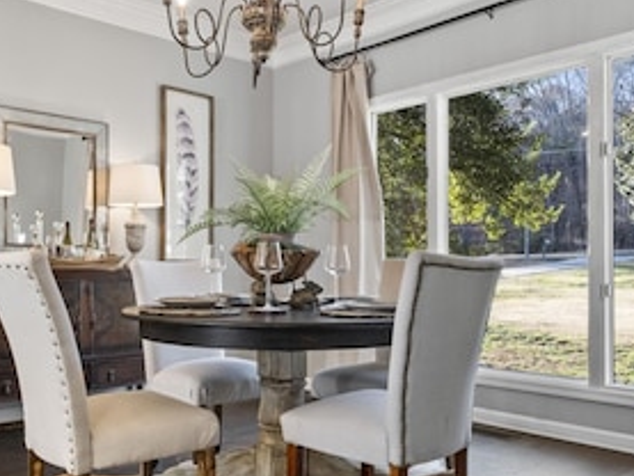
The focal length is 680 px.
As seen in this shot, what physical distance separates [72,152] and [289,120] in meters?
1.72

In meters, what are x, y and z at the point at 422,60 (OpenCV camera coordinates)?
(0.65, -1.11, 4.40)

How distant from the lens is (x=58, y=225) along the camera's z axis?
3.98 meters

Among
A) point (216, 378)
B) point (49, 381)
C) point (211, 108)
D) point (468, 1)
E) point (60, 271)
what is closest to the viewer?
point (49, 381)

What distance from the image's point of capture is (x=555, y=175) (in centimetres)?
386

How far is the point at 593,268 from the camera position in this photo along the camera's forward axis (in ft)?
11.9

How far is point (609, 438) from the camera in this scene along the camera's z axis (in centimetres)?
347

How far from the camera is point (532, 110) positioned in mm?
3972

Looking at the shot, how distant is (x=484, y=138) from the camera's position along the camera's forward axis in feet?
13.8

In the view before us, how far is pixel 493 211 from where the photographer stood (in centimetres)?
413

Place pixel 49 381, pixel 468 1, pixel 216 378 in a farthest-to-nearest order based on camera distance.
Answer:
pixel 468 1, pixel 216 378, pixel 49 381

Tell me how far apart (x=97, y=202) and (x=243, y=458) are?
219cm

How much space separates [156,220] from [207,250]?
2.16 meters

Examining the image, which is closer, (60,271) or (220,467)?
(220,467)

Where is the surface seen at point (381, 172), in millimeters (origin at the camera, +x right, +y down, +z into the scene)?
(429, -438, 4714)

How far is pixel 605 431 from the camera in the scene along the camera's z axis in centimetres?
350

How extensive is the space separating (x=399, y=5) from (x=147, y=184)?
1965mm

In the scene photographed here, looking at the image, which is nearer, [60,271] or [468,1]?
[60,271]

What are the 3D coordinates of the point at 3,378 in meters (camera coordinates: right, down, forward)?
(-1.61, 0.73, 3.38)

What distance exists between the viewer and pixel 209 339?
1946 millimetres

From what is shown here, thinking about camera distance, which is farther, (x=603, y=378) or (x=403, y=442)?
(x=603, y=378)

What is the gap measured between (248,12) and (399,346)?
4.46ft

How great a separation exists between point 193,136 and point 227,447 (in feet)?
7.57
